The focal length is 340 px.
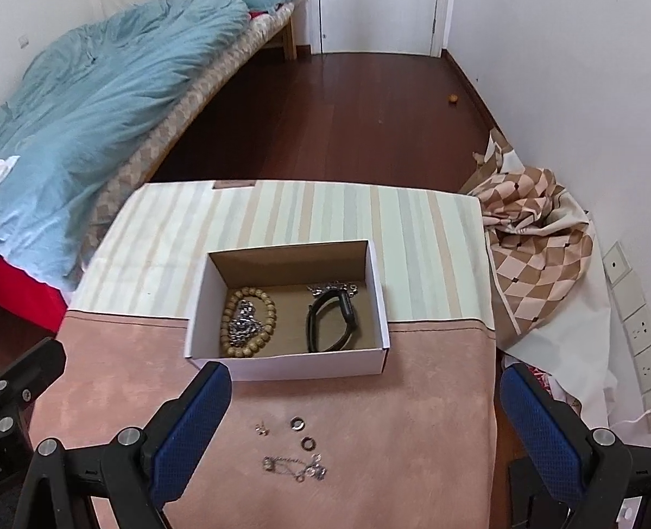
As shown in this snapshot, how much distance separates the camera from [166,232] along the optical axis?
0.472 metres

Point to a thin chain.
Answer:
(294, 468)

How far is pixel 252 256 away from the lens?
0.354 metres

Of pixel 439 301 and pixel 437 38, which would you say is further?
pixel 437 38

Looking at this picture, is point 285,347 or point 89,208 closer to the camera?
point 285,347

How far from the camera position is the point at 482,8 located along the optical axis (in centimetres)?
119.7

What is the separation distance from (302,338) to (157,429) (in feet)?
0.947

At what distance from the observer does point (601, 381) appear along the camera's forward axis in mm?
479

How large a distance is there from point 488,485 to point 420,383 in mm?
132

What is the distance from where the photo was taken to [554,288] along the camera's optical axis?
60.7 cm

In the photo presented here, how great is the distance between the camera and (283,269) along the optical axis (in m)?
0.373

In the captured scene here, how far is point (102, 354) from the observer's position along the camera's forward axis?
358 millimetres

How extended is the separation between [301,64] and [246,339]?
7.050 ft

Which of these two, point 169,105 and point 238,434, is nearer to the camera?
point 238,434

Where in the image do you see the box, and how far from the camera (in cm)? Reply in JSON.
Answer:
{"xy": [286, 368], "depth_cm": 29.9}

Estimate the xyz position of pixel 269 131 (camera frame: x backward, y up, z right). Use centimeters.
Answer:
(-144.2, 61.0, -26.8)

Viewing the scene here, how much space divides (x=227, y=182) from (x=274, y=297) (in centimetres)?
24.5

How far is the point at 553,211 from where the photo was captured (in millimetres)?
719

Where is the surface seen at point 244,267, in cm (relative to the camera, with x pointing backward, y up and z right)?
(-36.7, -0.3, -9.1)
